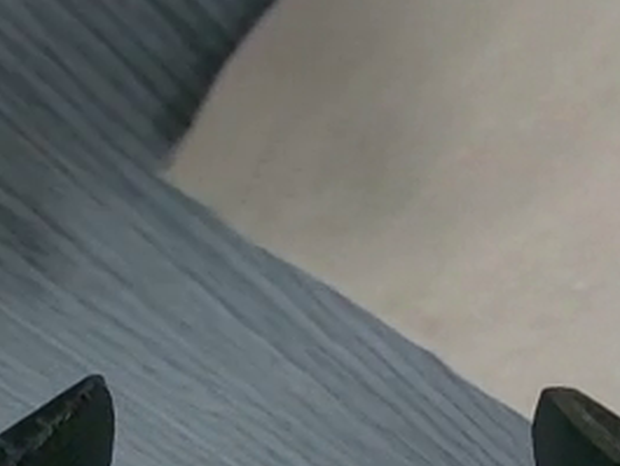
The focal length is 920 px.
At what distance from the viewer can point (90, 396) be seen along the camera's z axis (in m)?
0.141

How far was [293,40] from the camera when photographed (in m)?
0.159

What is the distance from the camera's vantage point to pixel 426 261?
187mm

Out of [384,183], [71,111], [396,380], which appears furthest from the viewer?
[396,380]

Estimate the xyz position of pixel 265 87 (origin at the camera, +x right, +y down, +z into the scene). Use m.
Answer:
(-0.008, -0.025, 0.162)

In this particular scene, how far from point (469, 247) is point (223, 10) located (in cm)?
7.0

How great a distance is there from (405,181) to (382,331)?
34 mm

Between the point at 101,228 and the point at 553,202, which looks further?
the point at 553,202

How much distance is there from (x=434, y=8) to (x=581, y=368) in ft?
0.316

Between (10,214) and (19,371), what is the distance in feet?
0.105

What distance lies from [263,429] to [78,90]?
0.082 metres

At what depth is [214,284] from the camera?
17.6cm

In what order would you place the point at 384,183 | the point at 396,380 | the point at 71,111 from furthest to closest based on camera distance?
the point at 396,380 > the point at 384,183 > the point at 71,111

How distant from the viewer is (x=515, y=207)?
0.187m

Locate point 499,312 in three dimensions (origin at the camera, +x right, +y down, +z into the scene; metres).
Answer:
(0.041, 0.017, 0.198)

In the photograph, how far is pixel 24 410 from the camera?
177 millimetres

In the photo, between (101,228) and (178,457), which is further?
(178,457)

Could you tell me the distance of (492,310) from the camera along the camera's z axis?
0.197 metres

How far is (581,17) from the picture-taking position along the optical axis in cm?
17.2

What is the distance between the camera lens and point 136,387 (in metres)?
0.181

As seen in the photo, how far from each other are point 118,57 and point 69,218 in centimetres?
3.0

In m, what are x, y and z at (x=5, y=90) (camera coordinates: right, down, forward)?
(-0.048, -0.022, 0.150)
